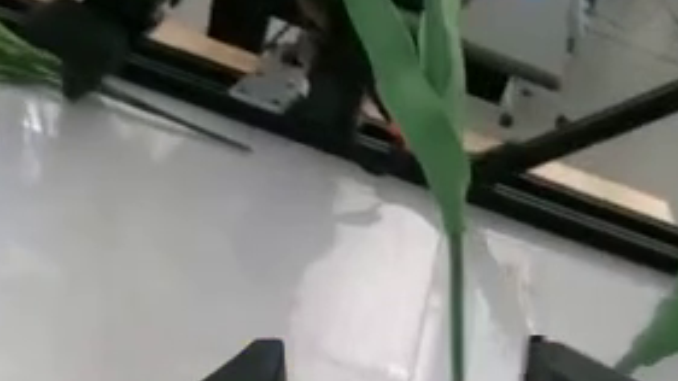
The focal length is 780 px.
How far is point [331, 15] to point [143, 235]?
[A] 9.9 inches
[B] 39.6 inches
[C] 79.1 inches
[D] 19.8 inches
A

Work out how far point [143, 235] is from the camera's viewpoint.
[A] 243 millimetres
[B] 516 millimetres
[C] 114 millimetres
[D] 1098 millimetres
B

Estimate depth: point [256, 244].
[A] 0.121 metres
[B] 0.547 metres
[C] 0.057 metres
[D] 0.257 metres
B

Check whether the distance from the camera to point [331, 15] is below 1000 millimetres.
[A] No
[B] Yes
B

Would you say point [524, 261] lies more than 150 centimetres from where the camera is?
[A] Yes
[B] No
B

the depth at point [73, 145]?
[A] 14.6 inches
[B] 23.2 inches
B

